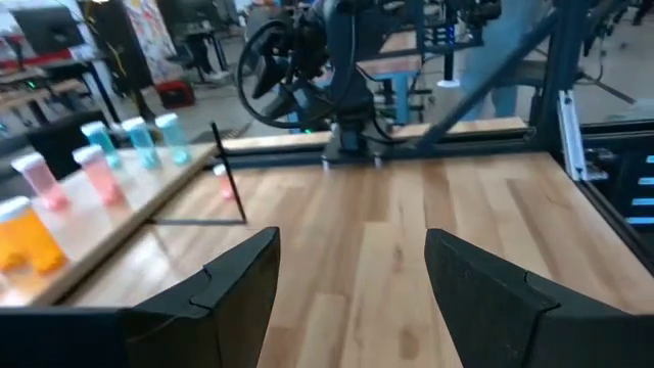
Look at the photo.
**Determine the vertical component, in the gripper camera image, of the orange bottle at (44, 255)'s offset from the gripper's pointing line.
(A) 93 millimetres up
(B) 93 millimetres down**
(B)

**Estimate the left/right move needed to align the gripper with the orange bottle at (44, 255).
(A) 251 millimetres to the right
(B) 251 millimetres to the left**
(B)

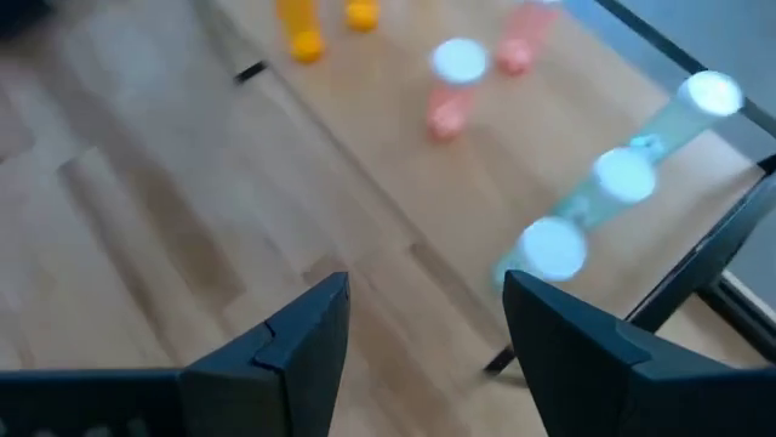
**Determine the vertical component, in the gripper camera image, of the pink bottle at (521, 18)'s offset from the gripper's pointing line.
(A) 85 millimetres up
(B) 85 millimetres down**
(A)

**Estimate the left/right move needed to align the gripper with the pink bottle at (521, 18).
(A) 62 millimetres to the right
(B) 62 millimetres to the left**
(A)

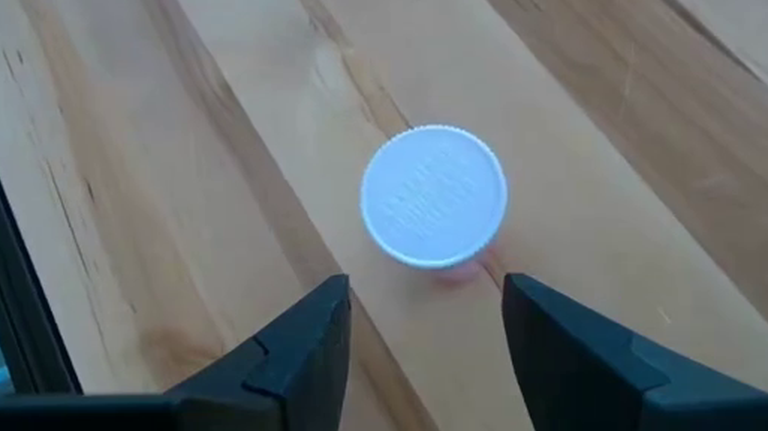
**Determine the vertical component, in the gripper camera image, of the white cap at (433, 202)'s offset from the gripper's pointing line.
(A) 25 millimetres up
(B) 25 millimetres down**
(A)

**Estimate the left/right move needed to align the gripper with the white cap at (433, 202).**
2 millimetres to the left.

